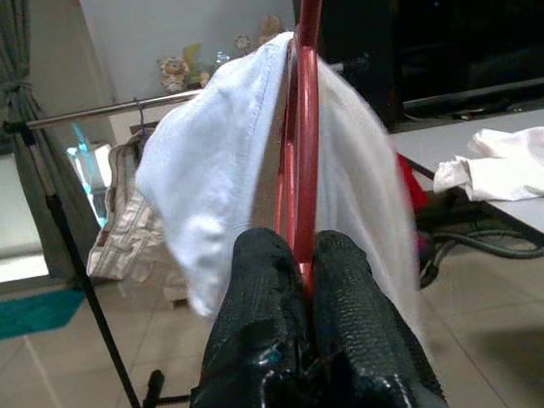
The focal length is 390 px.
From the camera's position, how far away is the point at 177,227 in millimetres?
244

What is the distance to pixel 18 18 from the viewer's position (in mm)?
1348

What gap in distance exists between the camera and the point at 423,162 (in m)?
0.693

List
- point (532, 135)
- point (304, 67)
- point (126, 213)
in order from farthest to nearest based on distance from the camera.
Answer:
point (126, 213) > point (532, 135) > point (304, 67)

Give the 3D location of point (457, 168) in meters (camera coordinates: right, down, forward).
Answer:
(0.280, -0.054, 0.594)

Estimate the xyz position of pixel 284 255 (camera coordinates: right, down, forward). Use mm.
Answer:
(2, 11, 80)

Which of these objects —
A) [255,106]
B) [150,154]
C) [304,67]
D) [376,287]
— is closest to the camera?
[376,287]

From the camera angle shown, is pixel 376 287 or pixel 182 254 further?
pixel 182 254

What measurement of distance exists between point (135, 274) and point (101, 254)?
0.081 metres

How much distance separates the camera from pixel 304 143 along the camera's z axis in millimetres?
95

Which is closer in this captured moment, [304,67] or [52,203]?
[304,67]

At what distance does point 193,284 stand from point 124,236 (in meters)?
0.554

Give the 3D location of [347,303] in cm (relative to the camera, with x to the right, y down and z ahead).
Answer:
(1.3, 1.7, 6.6)

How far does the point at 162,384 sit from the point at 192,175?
44.72 inches

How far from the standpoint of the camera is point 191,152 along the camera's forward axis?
8.91 inches

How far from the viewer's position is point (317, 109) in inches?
4.04

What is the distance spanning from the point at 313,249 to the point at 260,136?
11.8 cm

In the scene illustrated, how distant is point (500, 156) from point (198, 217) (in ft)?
1.627

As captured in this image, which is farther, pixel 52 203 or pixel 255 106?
pixel 52 203

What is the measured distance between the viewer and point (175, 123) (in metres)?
0.234

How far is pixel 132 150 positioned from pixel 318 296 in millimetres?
899

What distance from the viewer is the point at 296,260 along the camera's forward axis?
8.5 cm

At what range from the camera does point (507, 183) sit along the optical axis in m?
0.506
